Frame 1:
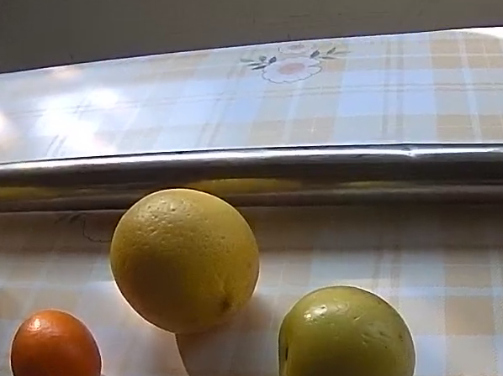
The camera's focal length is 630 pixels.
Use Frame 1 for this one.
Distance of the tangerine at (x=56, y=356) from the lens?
22 cm
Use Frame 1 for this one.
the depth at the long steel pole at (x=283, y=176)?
29 cm
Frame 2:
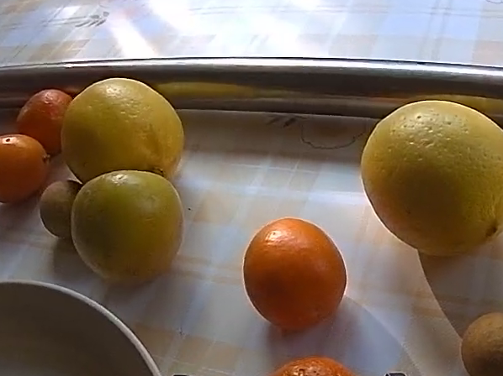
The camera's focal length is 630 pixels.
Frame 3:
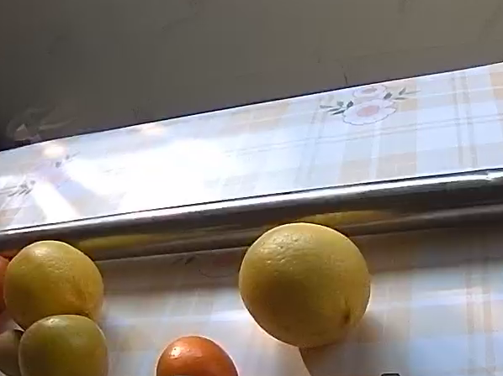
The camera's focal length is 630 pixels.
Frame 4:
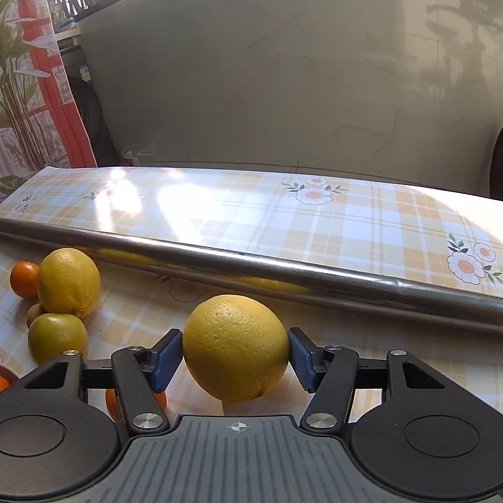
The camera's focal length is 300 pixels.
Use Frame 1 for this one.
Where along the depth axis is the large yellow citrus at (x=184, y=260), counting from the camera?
22 cm
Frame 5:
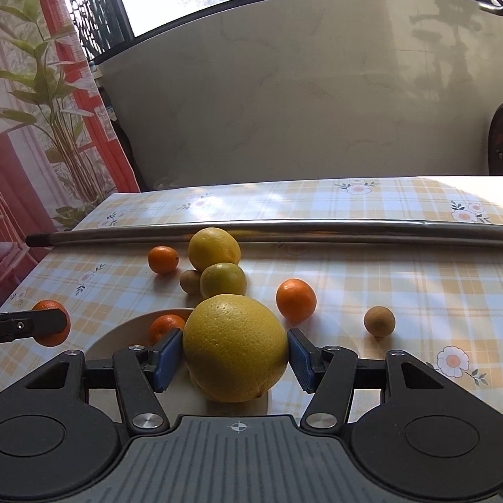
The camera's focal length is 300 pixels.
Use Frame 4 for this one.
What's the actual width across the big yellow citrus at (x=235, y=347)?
5 cm
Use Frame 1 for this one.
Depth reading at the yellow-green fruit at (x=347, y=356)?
19 cm
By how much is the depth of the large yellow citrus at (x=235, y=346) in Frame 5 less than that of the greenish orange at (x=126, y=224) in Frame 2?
12 cm
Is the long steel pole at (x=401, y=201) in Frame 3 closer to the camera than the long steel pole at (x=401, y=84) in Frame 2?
no
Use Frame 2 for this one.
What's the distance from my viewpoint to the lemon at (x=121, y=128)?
26 cm
